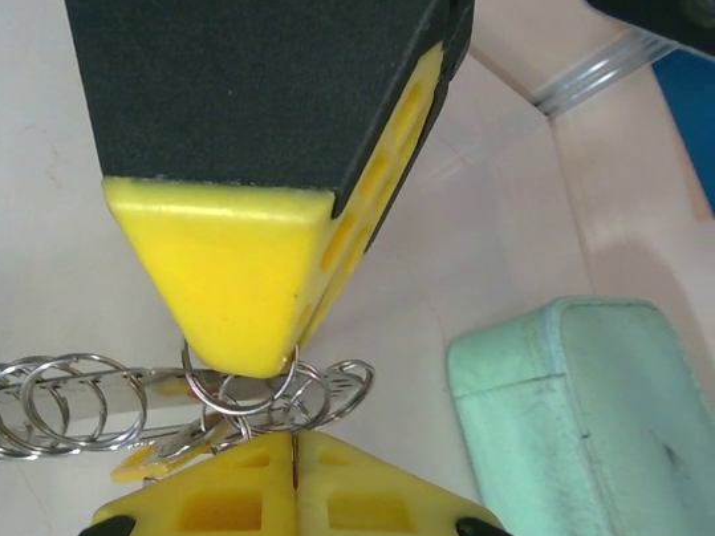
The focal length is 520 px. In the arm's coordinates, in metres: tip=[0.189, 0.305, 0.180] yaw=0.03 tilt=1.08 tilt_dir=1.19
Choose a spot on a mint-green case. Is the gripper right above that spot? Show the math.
Mint-green case: at (589, 433)
Going straight down, the gripper lands at: (47, 501)
Error right in the picture: about 0.289 m
Error up in the picture: about 0.048 m
Picture right, in the arm's axes = (cos(yaw), sin(yaw)) = (cos(0.03), sin(0.03)) = (1.000, 0.030)
Picture up, in the arm's axes = (-sin(yaw), cos(yaw)) = (-0.030, 1.000)
Move = error right * picture right + error up * picture up = 0.289 * (1.000, 0.030) + 0.048 * (-0.030, 1.000) = (0.288, 0.057) m
New position = tip + move = (0.189, 0.305) + (0.288, 0.057) = (0.477, 0.362) m
Length of the move = sqrt(0.288^2 + 0.057^2) = 0.294 m
Lined up (within 0.02 m)? 0.294 >= 0.02, so no
